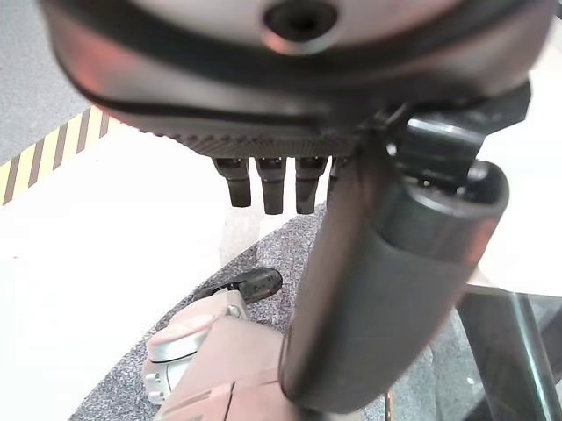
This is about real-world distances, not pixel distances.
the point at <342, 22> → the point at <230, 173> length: 10.0 centimeters
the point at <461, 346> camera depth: 67.0 centimeters
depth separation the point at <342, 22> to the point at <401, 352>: 2.9 centimeters
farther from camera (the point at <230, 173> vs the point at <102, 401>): The point at <102, 401>
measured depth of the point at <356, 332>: 6.8 centimeters
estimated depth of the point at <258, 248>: 64.6 centimeters
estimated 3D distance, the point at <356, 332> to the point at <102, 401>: 68.8 centimeters
